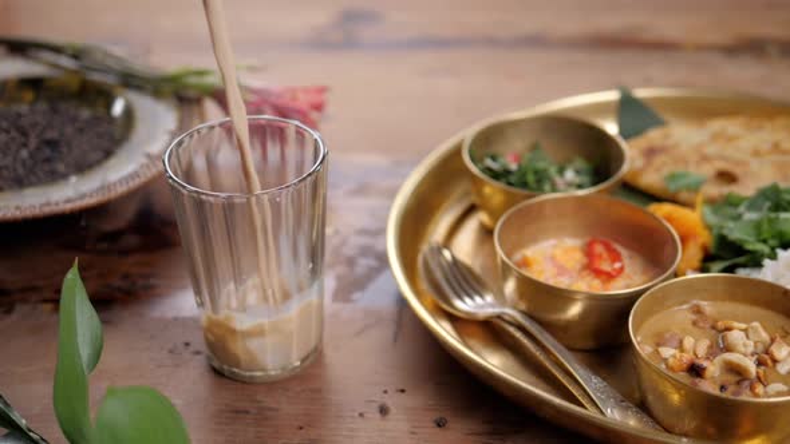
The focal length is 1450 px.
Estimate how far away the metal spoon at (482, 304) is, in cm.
63.7
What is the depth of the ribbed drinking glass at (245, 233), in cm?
61.2
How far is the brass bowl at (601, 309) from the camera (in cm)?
65.5
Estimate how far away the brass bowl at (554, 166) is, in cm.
73.7
